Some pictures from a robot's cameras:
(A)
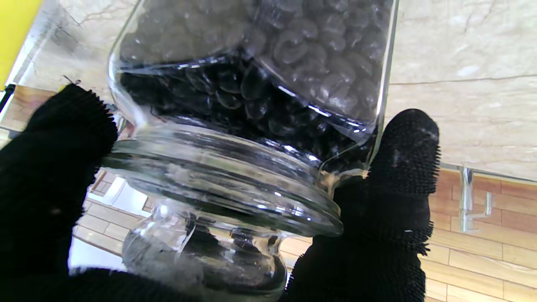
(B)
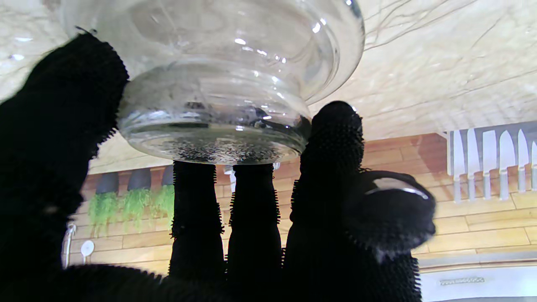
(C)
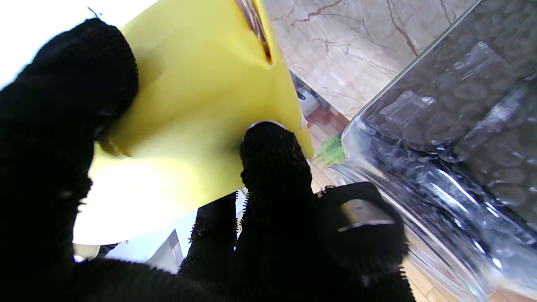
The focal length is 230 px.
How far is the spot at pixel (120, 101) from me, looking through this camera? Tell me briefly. Looks like 77 millimetres.
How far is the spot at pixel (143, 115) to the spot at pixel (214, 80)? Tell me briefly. Roughly 28 millimetres in a straight line.
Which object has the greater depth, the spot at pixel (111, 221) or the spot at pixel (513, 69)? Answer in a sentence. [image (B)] The spot at pixel (111, 221) sits farther back.
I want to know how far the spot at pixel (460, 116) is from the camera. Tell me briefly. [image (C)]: Depth: 84 millimetres.
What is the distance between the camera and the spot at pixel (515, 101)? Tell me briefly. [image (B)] About 282 millimetres from the camera.
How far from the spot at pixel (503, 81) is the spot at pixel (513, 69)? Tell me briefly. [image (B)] approx 22 millimetres
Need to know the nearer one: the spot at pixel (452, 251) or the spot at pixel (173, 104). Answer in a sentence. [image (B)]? That's the spot at pixel (173, 104).
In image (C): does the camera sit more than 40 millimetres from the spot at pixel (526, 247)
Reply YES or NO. YES
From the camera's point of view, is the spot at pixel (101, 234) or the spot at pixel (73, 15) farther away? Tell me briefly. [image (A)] Looks like the spot at pixel (101, 234).
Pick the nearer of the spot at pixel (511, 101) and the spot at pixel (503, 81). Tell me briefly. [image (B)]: Going with the spot at pixel (503, 81).
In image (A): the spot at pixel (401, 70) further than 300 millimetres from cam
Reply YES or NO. NO
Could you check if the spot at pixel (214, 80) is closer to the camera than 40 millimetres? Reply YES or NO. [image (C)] NO
